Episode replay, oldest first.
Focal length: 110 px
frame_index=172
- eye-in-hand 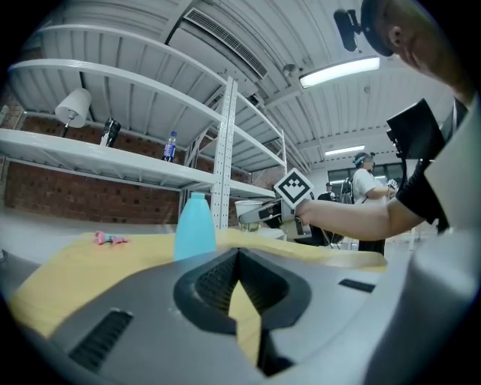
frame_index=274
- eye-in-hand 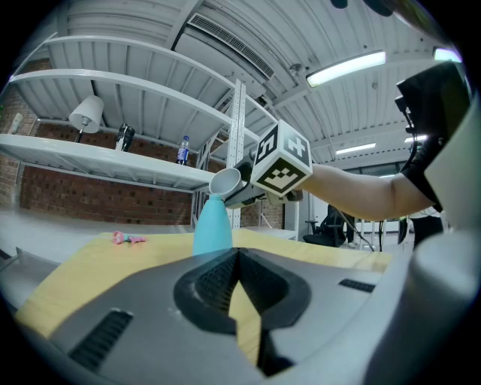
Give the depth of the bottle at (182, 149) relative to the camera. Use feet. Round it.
2
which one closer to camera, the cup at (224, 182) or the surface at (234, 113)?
cup at (224, 182)
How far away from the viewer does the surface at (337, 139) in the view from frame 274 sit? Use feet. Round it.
8
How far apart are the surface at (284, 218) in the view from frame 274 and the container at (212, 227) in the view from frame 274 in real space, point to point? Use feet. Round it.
8
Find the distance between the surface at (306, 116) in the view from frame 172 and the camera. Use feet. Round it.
7
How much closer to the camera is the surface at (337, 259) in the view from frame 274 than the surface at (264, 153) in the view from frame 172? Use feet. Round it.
3
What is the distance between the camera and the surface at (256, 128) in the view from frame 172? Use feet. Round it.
4
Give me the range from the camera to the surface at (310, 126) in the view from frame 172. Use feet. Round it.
8
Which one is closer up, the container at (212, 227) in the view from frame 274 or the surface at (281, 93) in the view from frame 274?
container at (212, 227) in the view from frame 274
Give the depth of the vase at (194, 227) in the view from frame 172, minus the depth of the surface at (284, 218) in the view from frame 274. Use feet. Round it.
-7
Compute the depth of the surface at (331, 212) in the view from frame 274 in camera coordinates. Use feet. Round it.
5
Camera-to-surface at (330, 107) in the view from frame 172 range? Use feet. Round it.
6
